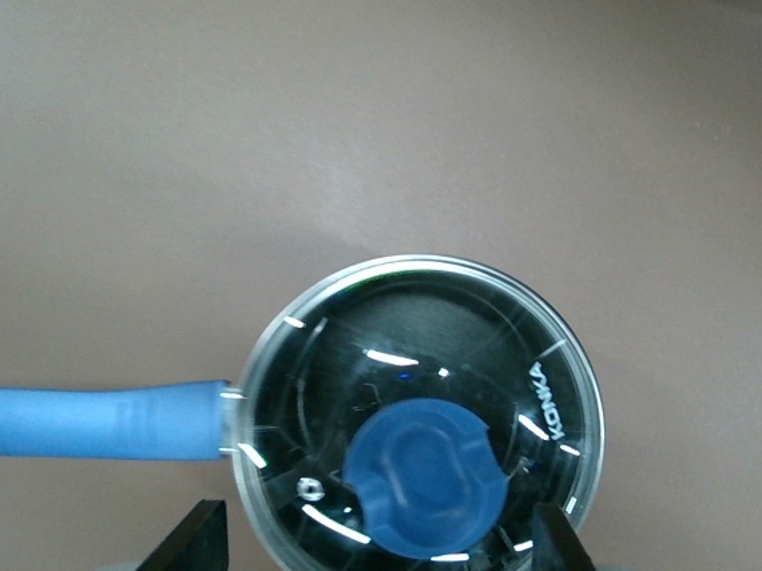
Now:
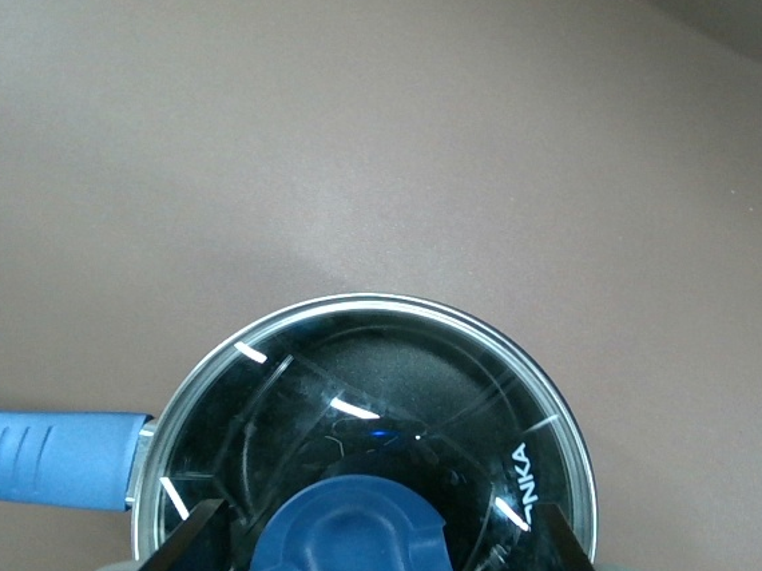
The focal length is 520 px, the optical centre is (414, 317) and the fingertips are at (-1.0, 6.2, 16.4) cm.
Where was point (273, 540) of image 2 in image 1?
[358, 456]
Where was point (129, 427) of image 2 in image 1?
[212, 392]
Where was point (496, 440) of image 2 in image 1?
[513, 367]
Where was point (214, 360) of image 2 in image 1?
[279, 328]
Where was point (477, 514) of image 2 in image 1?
[506, 424]
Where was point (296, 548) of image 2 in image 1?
[376, 460]
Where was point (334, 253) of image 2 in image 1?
[352, 223]
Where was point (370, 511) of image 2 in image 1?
[428, 426]
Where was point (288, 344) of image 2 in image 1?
[325, 309]
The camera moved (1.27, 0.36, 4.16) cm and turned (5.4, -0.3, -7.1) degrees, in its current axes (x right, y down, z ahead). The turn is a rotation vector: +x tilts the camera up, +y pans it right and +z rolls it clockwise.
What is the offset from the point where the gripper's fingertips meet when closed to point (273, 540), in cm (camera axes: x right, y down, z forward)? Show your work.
In image 1: (358, 456)
Lens distortion: small
Corrected for the turn = (358, 456) rotated by (-5.4, 0.3, 7.1) degrees = (339, 502)
Parallax in x = 339 - 273 = 66 px
Pixels from centre = 339 - 414 = -75 px
Depth = (focal length * move right - pixels from centre * move ahead) / parallax = (520 * 1.27 - (-75) * 4.16) / 66 = (660.4 - (-312)) / 66 = 972.4 / 66 = 14.7 cm
Right of the camera = (x - centre x) * depth / focal length = (273 - 414) * 14.7 / 520 = -4.0 cm
Down from the camera = (y - centre y) * depth / focal length = (540 - 317) * 14.7 / 520 = 6.3 cm
From the fingertips = (right, down, depth) - fingertips = (-4.0, 6.3, 14.7) - (-1.0, 6.2, 16.4) = (-3.0, 0.1, -1.7) cm
Would the fingertips close on that exact spot? maybe
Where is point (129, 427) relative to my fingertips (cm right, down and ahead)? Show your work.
In image 1: (212, 392)
Lens distortion: small
Corrected for the turn = (212, 392) rotated by (-5.4, 0.3, 7.1) degrees = (201, 417)
Parallax in x = 201 - 129 = 72 px
Pixels from centre = 201 - 414 = -213 px
Depth = (focal length * move right - pixels from centre * move ahead) / parallax = (520 * 1.27 - (-213) * 4.16) / 72 = (660.4 - (-886.08)) / 72 = 1546.48 / 72 = 21.5 cm
Right of the camera = (x - centre x) * depth / focal length = (129 - 414) * 21.5 / 520 = -11.8 cm
Down from the camera = (y - centre y) * depth / focal length = (427 - 317) * 21.5 / 520 = 4.5 cm
From the fingertips = (right, down, depth) - fingertips = (-11.8, 4.5, 21.5) - (-1.0, 6.2, 16.4) = (-10.8, -1.7, 5.1) cm
Would the fingertips close on that exact spot? no
